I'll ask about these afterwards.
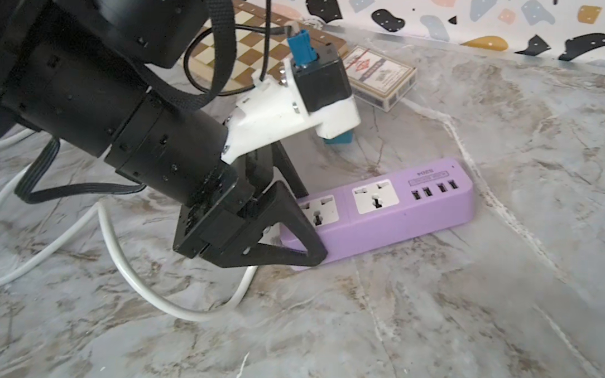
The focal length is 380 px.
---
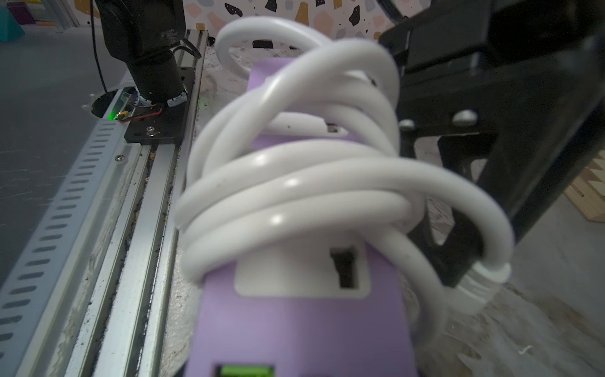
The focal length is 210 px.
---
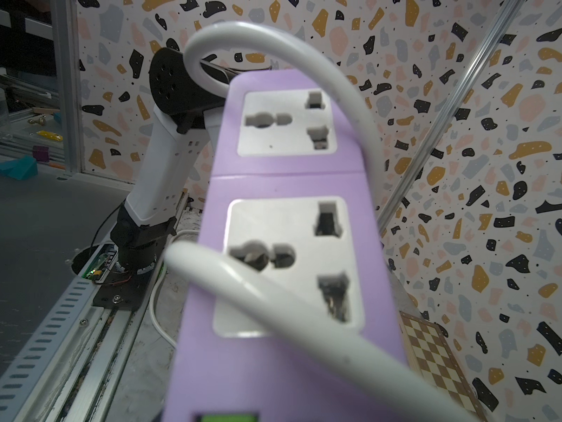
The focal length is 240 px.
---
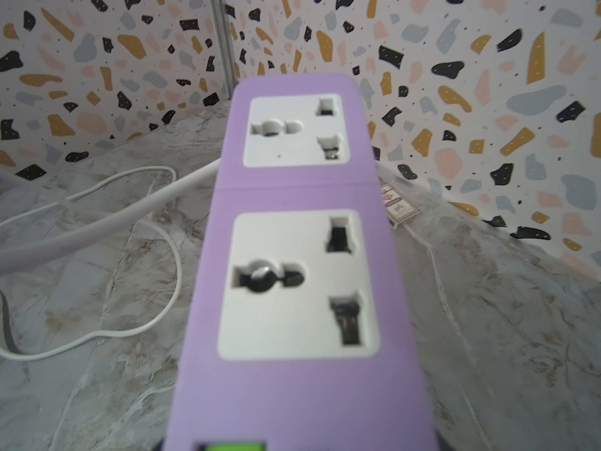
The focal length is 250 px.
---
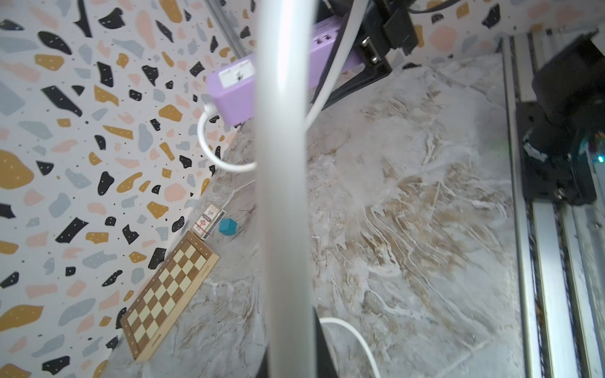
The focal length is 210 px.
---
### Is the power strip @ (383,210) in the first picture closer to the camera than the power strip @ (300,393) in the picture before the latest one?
no

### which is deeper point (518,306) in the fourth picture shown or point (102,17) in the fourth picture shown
point (102,17) in the fourth picture shown

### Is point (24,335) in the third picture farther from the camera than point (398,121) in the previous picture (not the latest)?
no

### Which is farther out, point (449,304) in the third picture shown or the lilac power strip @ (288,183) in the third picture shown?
point (449,304) in the third picture shown

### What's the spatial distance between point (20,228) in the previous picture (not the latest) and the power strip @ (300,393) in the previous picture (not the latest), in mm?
661 mm

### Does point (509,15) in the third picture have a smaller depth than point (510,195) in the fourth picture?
no

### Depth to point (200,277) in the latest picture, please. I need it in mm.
479 mm

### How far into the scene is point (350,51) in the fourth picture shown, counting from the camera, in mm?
524 mm

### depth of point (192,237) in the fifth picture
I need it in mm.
534 mm

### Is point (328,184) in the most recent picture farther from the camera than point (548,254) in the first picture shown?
yes

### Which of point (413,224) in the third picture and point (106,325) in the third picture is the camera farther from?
point (413,224) in the third picture

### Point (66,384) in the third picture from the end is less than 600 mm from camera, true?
yes

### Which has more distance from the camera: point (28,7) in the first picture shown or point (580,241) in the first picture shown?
point (580,241) in the first picture shown

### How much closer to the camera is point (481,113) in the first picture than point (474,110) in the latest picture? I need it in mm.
74 mm

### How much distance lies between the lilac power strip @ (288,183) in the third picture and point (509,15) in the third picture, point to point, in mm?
956 mm

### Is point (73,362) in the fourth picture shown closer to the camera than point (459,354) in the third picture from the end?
yes

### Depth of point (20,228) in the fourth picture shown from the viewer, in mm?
463 mm

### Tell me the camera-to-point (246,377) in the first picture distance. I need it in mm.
280 mm

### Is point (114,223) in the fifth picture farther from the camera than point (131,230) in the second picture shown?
yes

